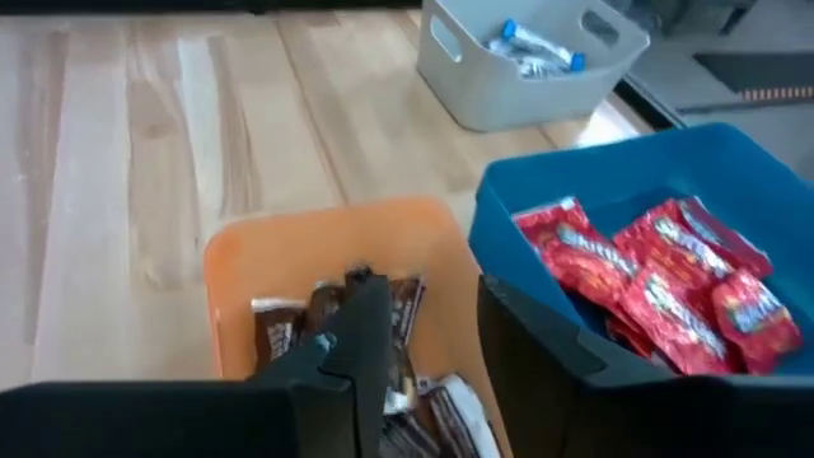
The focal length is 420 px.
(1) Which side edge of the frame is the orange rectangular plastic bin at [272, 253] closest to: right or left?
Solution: left
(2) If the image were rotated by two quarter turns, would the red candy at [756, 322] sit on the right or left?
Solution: left
